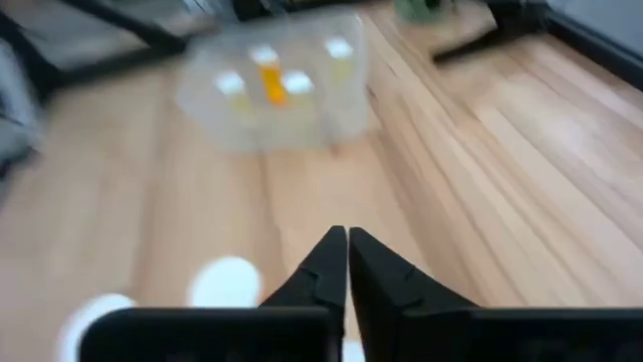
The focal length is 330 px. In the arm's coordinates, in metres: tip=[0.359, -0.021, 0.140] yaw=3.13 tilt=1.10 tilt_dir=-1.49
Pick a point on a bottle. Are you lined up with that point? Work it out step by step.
Bottle: at (264, 55)
Spot straight below the gripper: (374, 356)
Gap right in the image: about -0.092 m
Gap up in the image: about 0.308 m
Image right, in the arm's axes = (cos(yaw), sin(yaw)) = (cos(3.13), sin(3.13)) = (-1.000, 0.012)
Image up, in the arm's axes = (-sin(yaw), cos(yaw)) = (-0.012, -1.000)
Move = gap right * image right + gap up * image up = -0.092 * (-1.000, 0.012) + 0.308 * (-0.012, -1.000) = (0.088, -0.309) m
New position = tip + move = (0.359, -0.021) + (0.088, -0.309) = (0.447, -0.330) m
Length of the move = sqrt(0.088^2 + (-0.309)^2) = 0.321 m
Lined up (within 0.02 m)? 0.321 >= 0.02, so no
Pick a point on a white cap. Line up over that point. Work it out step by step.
White cap: at (295, 80)
Spot straight below the gripper: (374, 356)
Gap right in the image: about -0.049 m
Gap up in the image: about 0.235 m
Image right, in the arm's axes = (cos(yaw), sin(yaw)) = (cos(3.13), sin(3.13)) = (-1.000, 0.012)
Image up, in the arm's axes = (-sin(yaw), cos(yaw)) = (-0.012, -1.000)
Move = gap right * image right + gap up * image up = -0.049 * (-1.000, 0.012) + 0.235 * (-0.012, -1.000) = (0.046, -0.236) m
New position = tip + move = (0.359, -0.021) + (0.046, -0.236) = (0.405, -0.257) m
Length of the move = sqrt(0.046^2 + (-0.236)^2) = 0.240 m
Lined up before the move (within 0.02 m)? 0.240 >= 0.02, so no
